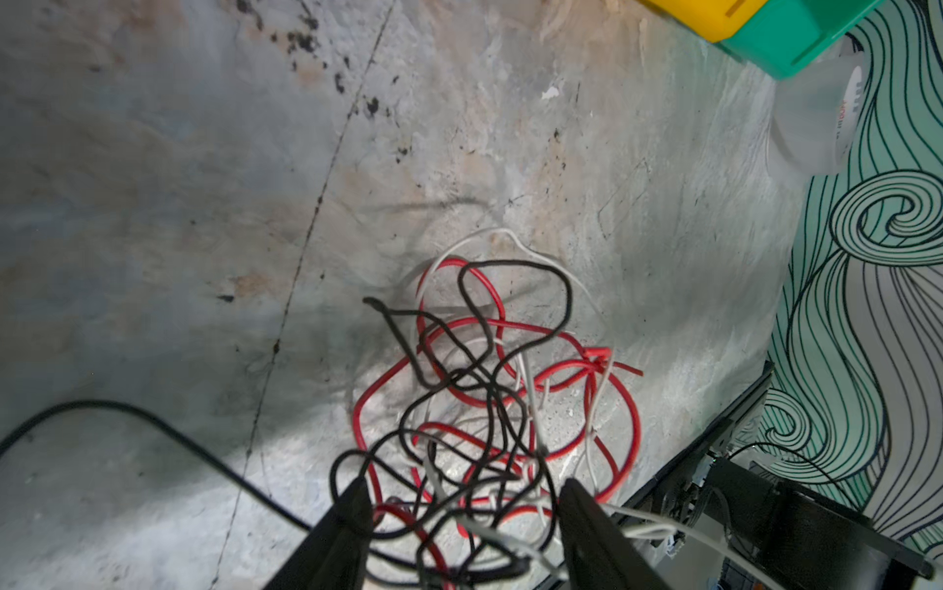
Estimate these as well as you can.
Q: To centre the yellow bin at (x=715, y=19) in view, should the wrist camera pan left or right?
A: right
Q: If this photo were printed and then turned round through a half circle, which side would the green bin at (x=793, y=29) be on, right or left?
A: left
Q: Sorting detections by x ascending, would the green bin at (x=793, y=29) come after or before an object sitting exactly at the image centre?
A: after
